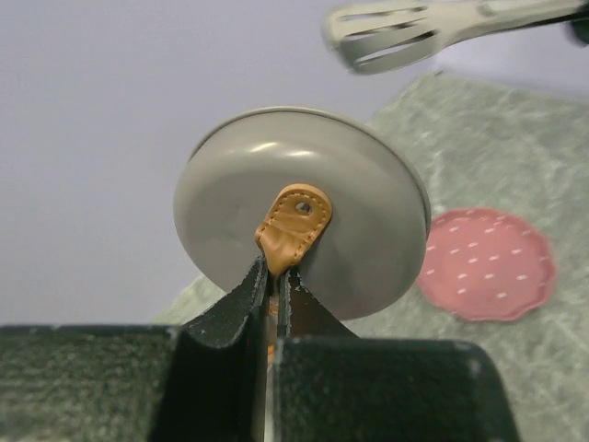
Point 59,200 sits 18.6 in from the camera.
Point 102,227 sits 20.8 in from the camera.
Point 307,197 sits 4.8 in from the camera.
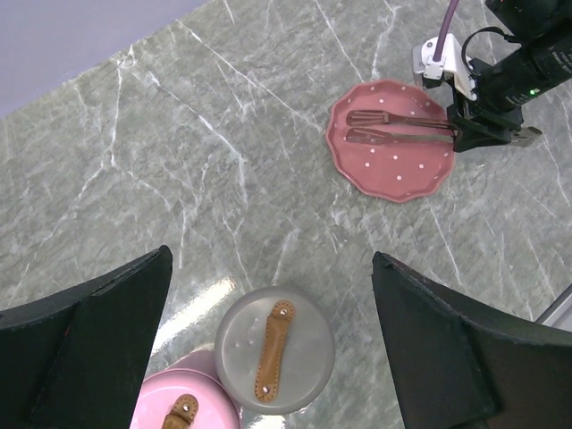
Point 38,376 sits 2.8 in from the camera.
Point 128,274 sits 4.4 in from the camera.
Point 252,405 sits 11.3 in from the camera.
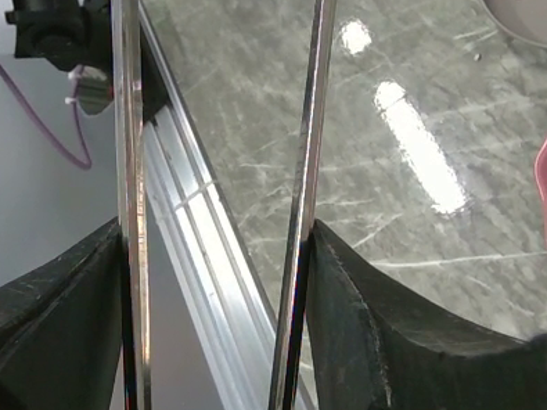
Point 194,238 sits 21.7 in from the camera.
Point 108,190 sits 25.0 in from the camera.
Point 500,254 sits 15.1 in from the camera.
